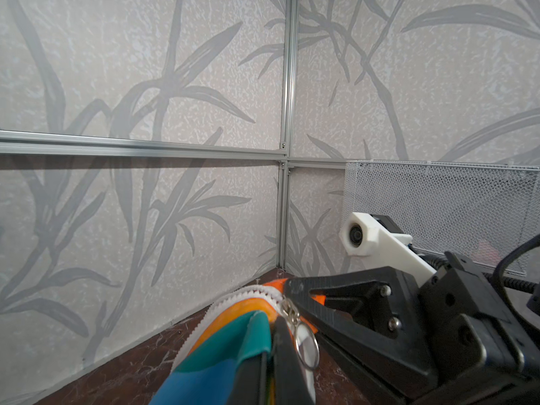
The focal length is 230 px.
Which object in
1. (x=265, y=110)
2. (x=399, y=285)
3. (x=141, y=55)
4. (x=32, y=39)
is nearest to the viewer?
(x=399, y=285)

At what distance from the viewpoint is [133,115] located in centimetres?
44.7

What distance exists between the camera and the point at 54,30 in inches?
13.61

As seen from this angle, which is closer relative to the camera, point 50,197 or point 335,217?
point 50,197

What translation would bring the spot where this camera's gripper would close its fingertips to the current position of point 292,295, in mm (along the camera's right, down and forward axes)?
(16, 1, 42)

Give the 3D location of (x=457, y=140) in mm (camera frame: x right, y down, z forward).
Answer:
(435, -135, 540)

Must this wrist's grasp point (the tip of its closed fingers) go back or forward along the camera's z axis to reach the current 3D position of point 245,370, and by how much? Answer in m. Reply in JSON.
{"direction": "back", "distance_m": 0.027}

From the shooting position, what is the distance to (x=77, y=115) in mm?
381

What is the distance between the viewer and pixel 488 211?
502 millimetres

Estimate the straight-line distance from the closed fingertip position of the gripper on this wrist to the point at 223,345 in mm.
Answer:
21

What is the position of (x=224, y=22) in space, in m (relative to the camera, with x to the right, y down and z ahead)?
(-0.116, -0.430, 0.577)

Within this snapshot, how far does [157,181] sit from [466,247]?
0.72 metres

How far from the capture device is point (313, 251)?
0.81 metres

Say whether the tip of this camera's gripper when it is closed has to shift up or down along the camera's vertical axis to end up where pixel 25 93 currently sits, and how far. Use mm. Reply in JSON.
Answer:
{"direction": "up", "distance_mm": 204}

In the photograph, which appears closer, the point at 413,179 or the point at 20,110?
the point at 20,110

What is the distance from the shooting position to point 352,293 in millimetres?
155

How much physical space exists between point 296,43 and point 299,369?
0.88 metres

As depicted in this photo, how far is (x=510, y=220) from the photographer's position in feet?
1.57

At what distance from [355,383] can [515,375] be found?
0.07 metres

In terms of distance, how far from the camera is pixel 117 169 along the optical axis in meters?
0.44

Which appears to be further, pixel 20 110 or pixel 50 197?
pixel 50 197

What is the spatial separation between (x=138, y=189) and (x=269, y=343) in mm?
490

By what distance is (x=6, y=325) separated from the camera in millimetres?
348

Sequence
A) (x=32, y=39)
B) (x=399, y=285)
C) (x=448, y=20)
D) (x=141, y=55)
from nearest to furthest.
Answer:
(x=399, y=285)
(x=32, y=39)
(x=141, y=55)
(x=448, y=20)

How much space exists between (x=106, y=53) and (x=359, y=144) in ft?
2.07

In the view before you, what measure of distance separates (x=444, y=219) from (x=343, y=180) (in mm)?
268

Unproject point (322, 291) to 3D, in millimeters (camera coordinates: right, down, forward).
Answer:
(33, 53, 145)
